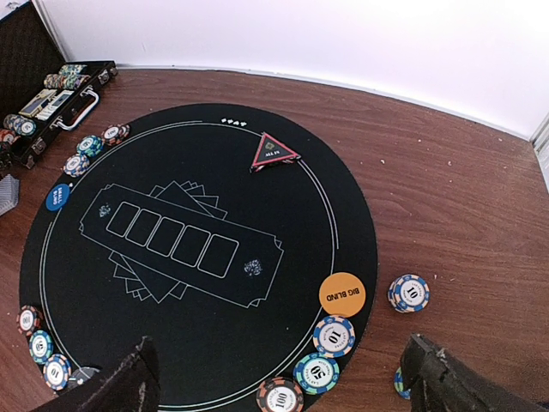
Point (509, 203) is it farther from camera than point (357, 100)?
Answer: No
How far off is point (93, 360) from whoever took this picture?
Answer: 24.3 cm
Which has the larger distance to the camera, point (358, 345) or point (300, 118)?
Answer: Point (300, 118)
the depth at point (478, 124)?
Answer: 43.6 cm
